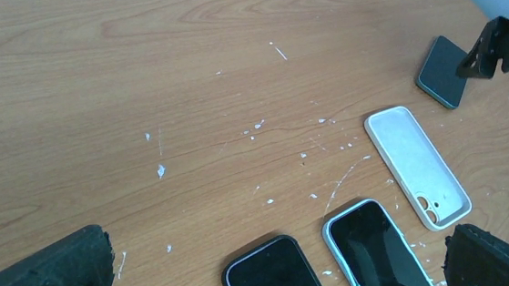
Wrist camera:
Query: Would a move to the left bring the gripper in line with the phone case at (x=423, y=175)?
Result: no
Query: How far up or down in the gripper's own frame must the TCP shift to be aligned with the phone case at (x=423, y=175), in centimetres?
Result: 17.2 cm down
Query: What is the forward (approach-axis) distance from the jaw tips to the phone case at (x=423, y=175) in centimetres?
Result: about 29.0 cm
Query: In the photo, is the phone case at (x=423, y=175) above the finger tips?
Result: yes
